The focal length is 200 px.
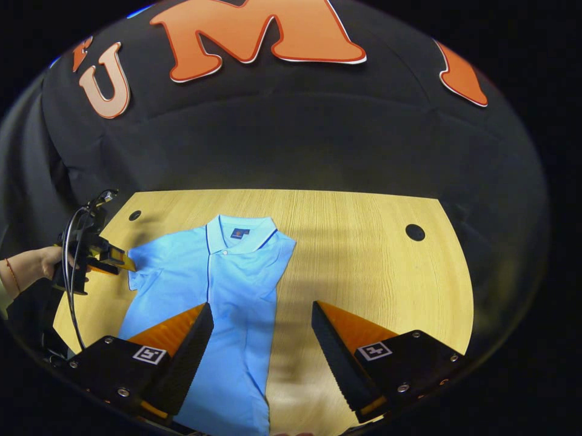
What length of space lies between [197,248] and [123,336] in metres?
0.303

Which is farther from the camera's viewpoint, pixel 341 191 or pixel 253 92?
pixel 341 191

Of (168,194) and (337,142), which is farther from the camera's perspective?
(168,194)

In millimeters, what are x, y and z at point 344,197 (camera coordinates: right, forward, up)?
(152, 528, 64)

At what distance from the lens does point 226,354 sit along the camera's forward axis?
0.228 m

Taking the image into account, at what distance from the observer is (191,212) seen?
511 mm

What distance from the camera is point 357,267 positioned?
36.5 centimetres

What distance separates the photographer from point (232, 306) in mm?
301

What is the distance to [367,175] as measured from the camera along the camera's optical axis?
18.73 inches

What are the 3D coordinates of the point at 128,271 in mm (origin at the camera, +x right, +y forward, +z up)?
(-407, 348, -157)

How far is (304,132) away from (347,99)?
0.128 m

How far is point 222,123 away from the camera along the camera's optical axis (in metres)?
0.373

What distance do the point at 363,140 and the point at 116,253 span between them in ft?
2.051

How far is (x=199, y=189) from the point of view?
1.923ft

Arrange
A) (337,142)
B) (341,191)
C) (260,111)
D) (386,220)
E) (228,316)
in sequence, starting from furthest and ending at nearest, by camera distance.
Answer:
1. (341,191)
2. (386,220)
3. (337,142)
4. (260,111)
5. (228,316)

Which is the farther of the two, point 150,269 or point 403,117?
point 150,269

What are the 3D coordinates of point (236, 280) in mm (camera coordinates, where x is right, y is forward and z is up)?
(-101, 345, -136)

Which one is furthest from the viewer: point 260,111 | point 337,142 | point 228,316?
point 337,142

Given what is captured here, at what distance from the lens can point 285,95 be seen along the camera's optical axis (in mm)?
310

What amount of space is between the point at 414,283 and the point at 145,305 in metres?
0.560

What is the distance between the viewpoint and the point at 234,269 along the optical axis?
0.363 m

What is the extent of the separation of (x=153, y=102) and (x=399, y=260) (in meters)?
0.708

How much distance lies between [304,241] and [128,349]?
38.8cm
